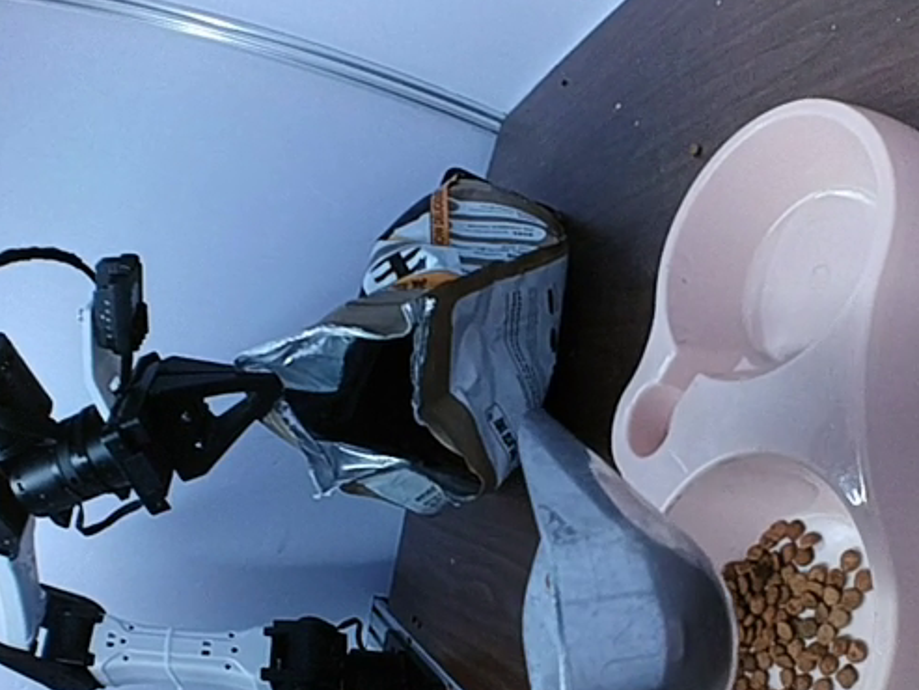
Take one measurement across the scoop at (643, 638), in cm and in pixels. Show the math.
True span ≈ 3.6 cm
Opposite edges: (526, 650), (732, 630)
Apparent span = √((732 - 526)² + (650 - 630)²) = 207 px
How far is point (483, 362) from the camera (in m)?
0.379
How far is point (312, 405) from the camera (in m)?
0.377
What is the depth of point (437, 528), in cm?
65.9
